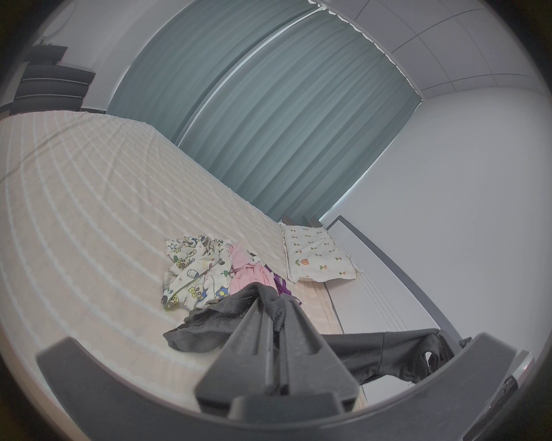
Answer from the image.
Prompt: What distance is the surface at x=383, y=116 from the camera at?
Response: 1.256 m

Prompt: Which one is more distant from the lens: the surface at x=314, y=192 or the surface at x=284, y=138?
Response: the surface at x=314, y=192

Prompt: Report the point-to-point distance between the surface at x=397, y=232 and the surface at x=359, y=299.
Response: 0.464 m

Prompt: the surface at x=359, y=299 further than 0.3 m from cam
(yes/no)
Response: yes

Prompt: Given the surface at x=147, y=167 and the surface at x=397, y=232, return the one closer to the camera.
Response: the surface at x=147, y=167

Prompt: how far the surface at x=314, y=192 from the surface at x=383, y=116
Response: 1.248 m

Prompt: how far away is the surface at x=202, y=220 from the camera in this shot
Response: 0.640 m

